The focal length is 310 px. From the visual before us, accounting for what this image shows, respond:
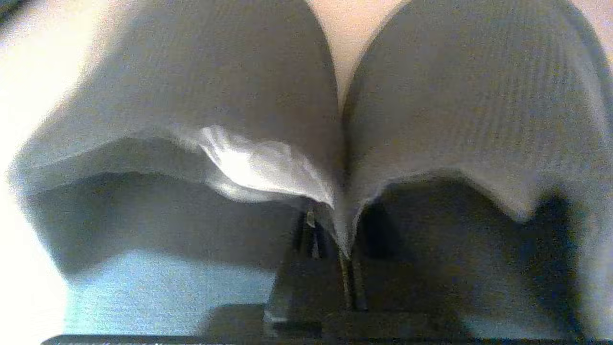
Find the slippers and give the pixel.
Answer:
(239,120)

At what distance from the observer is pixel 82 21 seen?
6.58 inches

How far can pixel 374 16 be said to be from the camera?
6.48 inches
